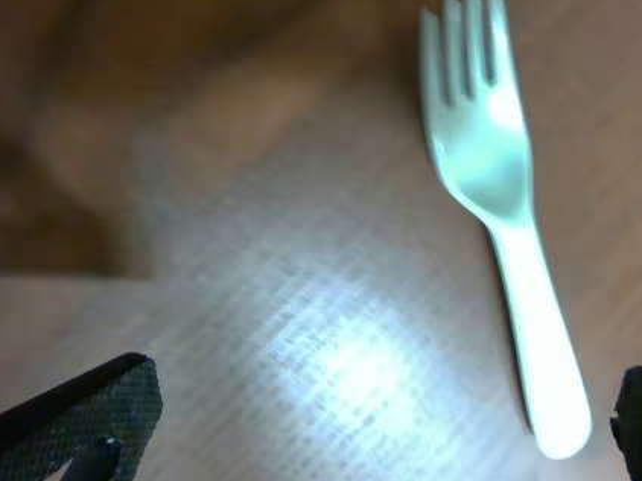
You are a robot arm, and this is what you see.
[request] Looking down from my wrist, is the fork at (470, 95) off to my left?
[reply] No
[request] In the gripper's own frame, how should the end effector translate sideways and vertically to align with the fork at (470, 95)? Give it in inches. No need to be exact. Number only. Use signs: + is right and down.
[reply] (1, -2)
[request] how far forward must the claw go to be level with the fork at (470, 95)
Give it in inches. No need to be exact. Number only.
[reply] 2
